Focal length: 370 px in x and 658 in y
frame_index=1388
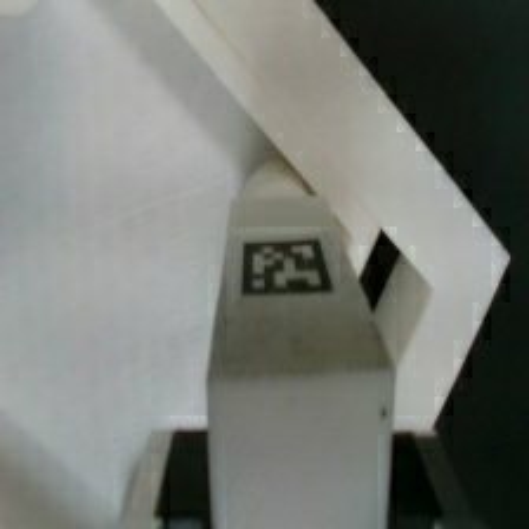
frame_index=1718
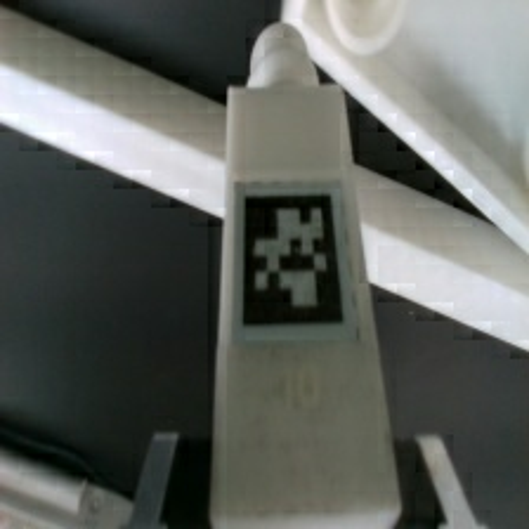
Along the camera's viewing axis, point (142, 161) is nineteen centimetres out.
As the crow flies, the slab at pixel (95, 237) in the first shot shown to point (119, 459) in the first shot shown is six centimetres.
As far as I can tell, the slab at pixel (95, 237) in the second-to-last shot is fifteen centimetres from the camera.
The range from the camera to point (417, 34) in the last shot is seventeen centimetres.
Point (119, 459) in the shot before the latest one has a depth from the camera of seventeen centimetres.
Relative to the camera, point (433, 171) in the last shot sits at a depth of twenty centimetres.
